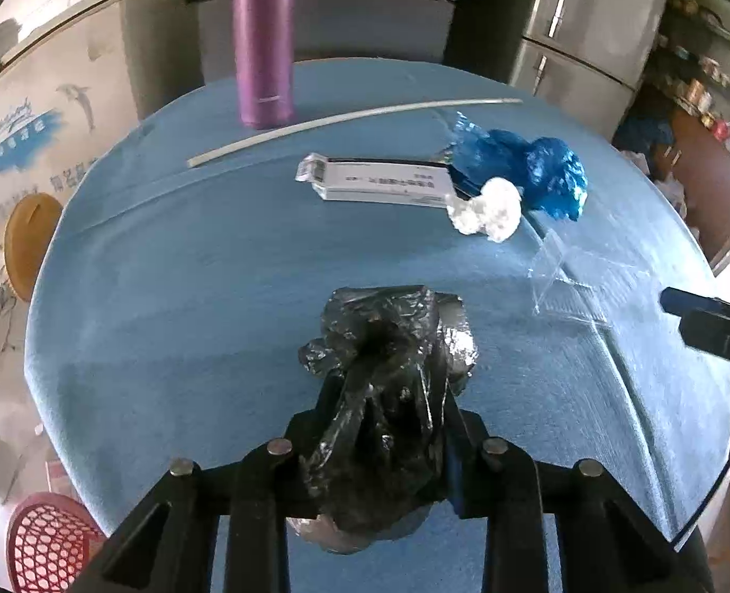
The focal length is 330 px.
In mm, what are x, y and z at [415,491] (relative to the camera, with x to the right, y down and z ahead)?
(14, 57, 83)

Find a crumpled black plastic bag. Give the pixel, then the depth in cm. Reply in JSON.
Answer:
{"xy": [383, 362], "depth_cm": 10.2}

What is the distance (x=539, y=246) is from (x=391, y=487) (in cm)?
22.0

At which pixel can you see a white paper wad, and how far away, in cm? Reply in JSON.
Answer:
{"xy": [489, 209], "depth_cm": 21.0}

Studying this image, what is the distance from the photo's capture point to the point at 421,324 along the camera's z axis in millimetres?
112

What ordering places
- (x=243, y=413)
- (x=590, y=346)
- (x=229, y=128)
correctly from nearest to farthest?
(x=243, y=413) → (x=590, y=346) → (x=229, y=128)

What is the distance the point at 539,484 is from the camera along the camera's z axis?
0.06 m

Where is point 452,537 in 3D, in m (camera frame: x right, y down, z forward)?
(0.038, 0.110, 0.114)

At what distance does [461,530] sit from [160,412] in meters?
0.16

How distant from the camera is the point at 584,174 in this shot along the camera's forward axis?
0.714 ft

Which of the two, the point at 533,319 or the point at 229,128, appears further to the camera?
the point at 229,128

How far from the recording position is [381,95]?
388 millimetres

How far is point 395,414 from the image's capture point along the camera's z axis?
0.09m

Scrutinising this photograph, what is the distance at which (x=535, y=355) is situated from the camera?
0.17 meters

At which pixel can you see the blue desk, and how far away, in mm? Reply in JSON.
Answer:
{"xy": [171, 283], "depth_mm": 181}

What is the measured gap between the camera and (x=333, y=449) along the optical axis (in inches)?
3.15

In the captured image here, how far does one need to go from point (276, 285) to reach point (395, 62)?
0.59 metres

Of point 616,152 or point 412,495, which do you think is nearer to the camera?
point 412,495

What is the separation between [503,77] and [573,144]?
0.54m

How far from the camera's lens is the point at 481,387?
16.0 centimetres
